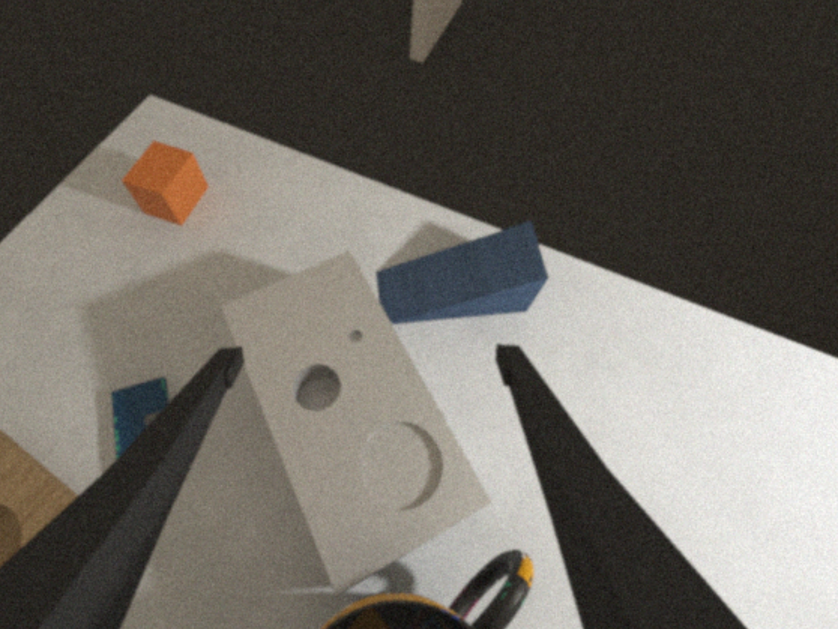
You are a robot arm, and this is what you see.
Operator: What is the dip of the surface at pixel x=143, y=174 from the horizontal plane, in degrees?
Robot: 0
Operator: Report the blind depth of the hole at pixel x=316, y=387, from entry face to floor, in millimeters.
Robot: 26
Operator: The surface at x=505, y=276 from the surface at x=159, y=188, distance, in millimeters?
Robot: 266
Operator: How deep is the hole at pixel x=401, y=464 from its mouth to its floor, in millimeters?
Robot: 4
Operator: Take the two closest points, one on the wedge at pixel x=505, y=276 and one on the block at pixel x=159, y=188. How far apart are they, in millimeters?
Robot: 166
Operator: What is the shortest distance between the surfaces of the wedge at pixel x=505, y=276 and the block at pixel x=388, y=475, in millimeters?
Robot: 7
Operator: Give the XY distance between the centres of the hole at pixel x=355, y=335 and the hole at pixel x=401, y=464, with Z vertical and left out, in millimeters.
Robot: 78
